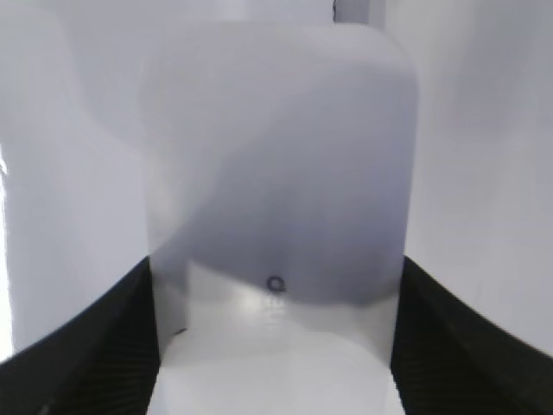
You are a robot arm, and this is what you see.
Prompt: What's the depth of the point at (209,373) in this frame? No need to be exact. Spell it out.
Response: one hundred thirteen millimetres

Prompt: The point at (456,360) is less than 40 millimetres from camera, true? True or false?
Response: false

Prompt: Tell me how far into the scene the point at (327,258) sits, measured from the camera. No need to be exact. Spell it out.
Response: one hundred two millimetres

